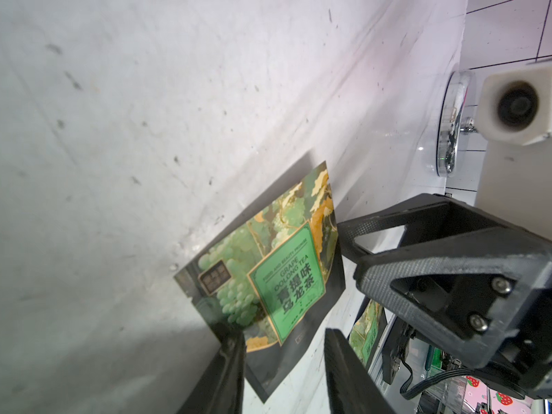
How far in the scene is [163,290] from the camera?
69mm

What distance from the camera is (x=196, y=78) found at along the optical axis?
6.4 cm

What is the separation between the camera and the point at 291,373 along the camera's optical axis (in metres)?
0.132

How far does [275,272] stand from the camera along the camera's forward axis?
3.96 inches

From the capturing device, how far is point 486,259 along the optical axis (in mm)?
92

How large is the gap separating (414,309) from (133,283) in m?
0.113

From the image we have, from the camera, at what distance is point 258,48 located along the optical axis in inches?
3.05

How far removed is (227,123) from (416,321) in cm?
11.5

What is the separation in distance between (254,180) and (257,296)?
45 millimetres

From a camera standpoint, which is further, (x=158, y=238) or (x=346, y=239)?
(x=346, y=239)

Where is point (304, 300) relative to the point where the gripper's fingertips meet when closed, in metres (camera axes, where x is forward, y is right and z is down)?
(0.023, 0.014, -0.006)

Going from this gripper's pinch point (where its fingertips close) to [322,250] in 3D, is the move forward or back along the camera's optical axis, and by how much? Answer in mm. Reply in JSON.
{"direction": "forward", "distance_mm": 28}

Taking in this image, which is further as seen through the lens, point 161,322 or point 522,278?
point 522,278

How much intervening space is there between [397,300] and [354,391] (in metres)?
0.057

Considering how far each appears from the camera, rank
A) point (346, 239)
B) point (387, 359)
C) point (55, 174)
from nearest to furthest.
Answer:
point (55, 174) < point (346, 239) < point (387, 359)

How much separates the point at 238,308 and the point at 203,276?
22 mm

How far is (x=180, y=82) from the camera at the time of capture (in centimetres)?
6.1

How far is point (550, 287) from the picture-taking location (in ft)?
0.317

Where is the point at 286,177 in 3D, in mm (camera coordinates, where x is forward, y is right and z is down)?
(100, 5, -12)

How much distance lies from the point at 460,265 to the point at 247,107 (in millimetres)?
102

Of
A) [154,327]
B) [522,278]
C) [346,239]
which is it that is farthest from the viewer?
[346,239]

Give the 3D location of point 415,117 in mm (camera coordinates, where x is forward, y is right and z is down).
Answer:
(232, 140, -84)

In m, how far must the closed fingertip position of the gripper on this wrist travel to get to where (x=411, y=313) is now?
0.062

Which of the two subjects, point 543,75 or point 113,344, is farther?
point 543,75

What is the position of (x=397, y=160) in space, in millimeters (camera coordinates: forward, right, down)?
(209, 110, -39)

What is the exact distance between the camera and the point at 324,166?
106 mm

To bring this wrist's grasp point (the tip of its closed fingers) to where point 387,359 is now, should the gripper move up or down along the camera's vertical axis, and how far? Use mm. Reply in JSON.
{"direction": "down", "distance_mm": 127}
